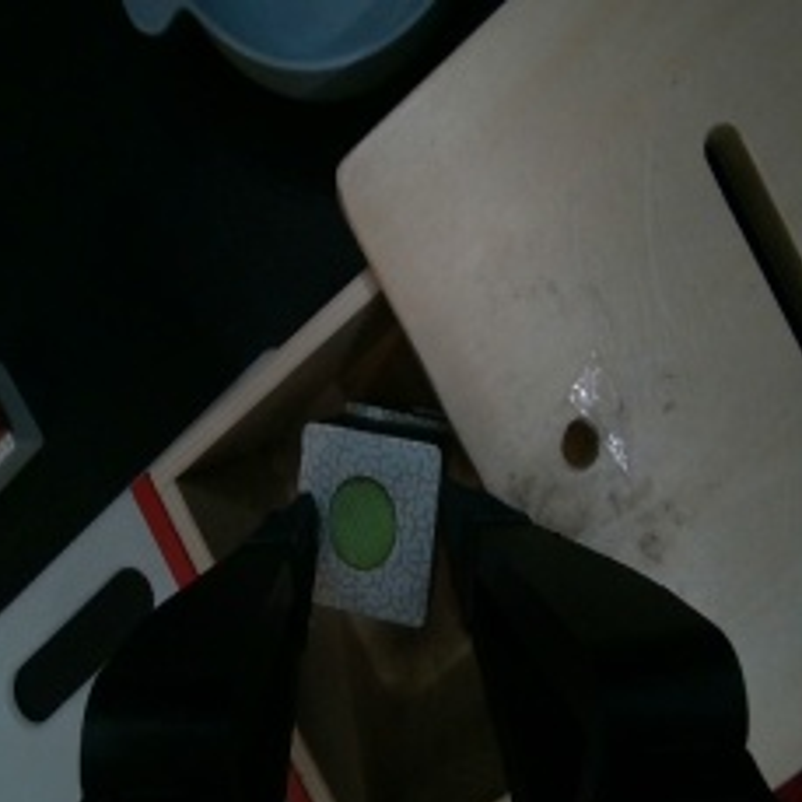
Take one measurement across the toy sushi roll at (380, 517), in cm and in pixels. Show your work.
Real span ≈ 2.8 cm
Opposite edges: (321, 514), (437, 521)
Apparent span = √((437 - 321)² + (521 - 514)²) = 116 px
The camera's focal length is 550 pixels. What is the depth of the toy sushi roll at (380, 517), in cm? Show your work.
Depth = focal length · real span / apparent span = 550 · 2.8 / 116 = 13.3 cm
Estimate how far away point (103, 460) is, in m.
0.255
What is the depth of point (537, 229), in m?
0.139
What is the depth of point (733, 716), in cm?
7.1
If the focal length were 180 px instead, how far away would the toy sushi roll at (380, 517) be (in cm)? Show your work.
Depth = focal length · real span / apparent span = 180 · 2.8 / 116 = 4.3 cm
